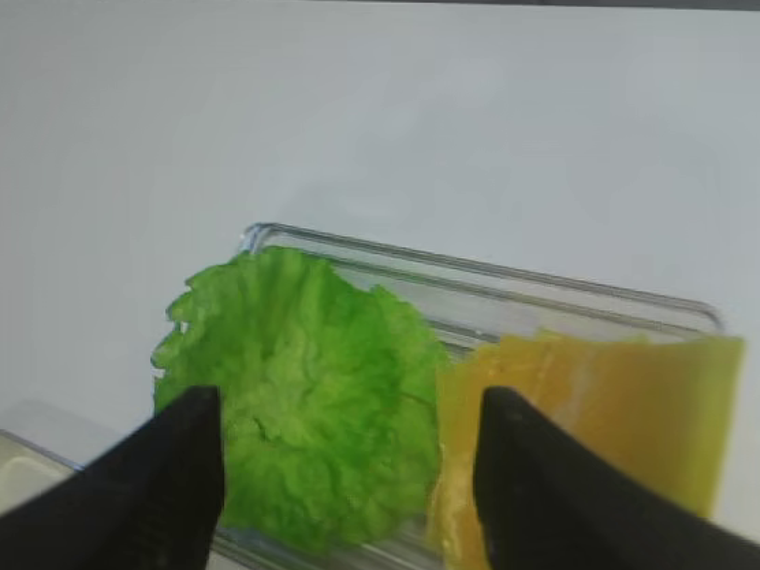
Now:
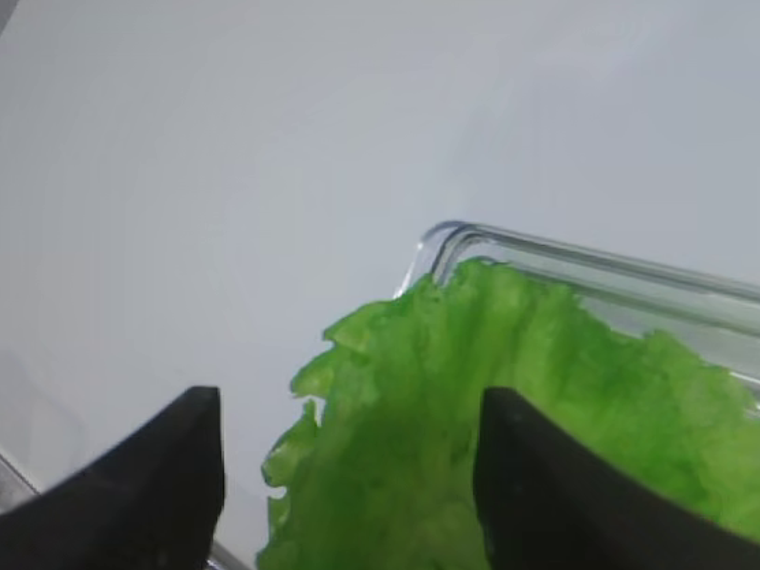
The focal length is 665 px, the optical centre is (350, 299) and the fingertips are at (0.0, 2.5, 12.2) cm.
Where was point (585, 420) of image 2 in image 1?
[339, 334]
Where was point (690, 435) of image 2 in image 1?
[392, 338]
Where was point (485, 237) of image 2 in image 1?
[281, 231]
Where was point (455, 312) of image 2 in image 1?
[262, 272]
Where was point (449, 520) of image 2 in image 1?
[261, 391]
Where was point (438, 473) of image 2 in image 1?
[254, 363]
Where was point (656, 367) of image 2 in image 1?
[375, 304]
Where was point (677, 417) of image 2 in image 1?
[385, 329]
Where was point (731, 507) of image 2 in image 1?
[411, 373]
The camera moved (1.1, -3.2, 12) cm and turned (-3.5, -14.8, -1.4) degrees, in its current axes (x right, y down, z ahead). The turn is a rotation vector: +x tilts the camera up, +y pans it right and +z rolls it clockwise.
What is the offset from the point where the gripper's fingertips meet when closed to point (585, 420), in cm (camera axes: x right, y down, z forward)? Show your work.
In image 1: (339, 334)
Lens distortion: small
With the camera's turn undone = (339, 334) rotated by (3.5, 14.8, 1.4) degrees = (514, 295)
Shift in y = 295 - 420 = -125 px
Pixels from centre = 295 - 299 = -4 px
Depth = (focal length · move down - pixels from centre · move ahead) / shift = (665 · (-3.2) - (-4) · 12) / (-125) = (-2128 - (-48)) / (-125) = -2080 / (-125) = 16.6 cm
Right of the camera = (x - centre x) · depth / focal length = (585 - 350) · 16.6 / 665 = 5.9 cm
Down from the camera = (y - centre y) · depth / focal length = (420 - 299) · 16.6 / 665 = 3.0 cm
Offset = (right, down, depth) - fingertips = (5.9, 3.0, 16.6) - (0.0, 2.5, 12.2) = (5.9, 0.5, 4.4) cm
Is that point where the fingertips would close? no
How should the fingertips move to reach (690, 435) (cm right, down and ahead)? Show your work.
In image 1: (392, 338)
Lens distortion: small
With the camera's turn undone = (392, 338) rotated by (3.5, 14.8, 1.4) degrees = (571, 301)
Shift in y = 301 - 435 = -134 px
Pixels from centre = 301 - 299 = 2 px
Depth = (focal length · move down - pixels from centre · move ahead) / shift = (665 · (-3.2) - 2 · 12) / (-134) = (-2128 - 24) / (-134) = -2152 / (-134) = 16.1 cm
Right of the camera = (x - centre x) · depth / focal length = (690 - 350) · 16.1 / 665 = 8.2 cm
Down from the camera = (y - centre y) · depth / focal length = (435 - 299) · 16.1 / 665 = 3.3 cm
Offset = (right, down, depth) - fingertips = (8.2, 3.3, 16.1) - (0.0, 2.5, 12.2) = (8.2, 0.8, 3.9) cm
Is that point where the fingertips would close? no
